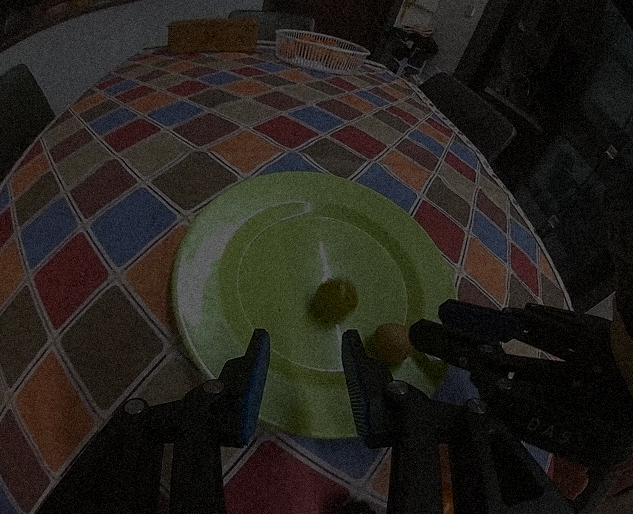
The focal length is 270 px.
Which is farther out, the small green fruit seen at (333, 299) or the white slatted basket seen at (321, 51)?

the white slatted basket

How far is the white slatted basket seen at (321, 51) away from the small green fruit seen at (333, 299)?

0.626 m

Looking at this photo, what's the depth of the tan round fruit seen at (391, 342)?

0.166 m

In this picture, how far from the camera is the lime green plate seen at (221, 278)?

0.176 m

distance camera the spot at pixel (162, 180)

0.230 m

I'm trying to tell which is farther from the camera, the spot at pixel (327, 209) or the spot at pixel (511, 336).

the spot at pixel (327, 209)

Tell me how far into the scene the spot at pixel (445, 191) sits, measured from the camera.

0.346 m

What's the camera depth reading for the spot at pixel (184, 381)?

0.140 m

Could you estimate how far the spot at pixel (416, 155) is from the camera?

0.387 m

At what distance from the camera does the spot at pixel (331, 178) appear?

0.254 m

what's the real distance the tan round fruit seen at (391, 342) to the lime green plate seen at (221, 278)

0.122 m

